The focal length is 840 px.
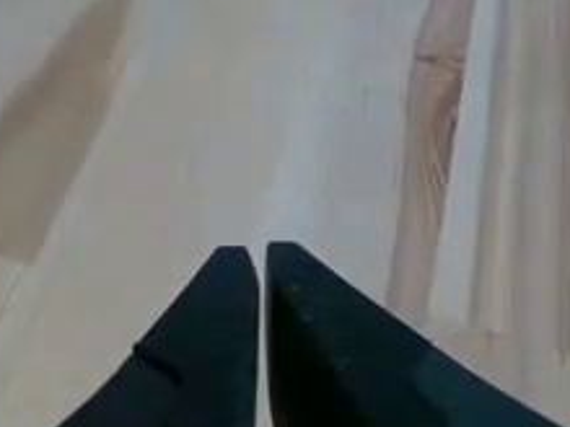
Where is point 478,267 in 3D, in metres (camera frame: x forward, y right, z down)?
(0.221, 0.047, 0.013)

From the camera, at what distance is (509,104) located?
25.1 centimetres

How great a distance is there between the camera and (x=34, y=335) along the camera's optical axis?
0.630 ft

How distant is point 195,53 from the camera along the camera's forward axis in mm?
245

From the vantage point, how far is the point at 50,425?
0.599 feet

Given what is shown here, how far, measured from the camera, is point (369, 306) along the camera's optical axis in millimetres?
87

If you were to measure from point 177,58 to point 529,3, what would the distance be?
0.382ft

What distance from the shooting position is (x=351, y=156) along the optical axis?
0.233 meters

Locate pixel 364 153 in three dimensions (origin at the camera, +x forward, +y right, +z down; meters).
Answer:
(0.234, 0.021, -0.017)

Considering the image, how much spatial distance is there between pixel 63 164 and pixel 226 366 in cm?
15.7

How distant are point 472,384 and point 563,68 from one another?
0.211m

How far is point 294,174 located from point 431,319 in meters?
0.051

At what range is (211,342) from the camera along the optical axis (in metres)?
0.076

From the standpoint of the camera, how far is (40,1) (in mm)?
246

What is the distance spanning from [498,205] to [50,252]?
11.8 cm

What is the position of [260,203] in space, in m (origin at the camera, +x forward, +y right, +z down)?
(0.221, -0.007, -0.003)

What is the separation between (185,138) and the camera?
0.228m
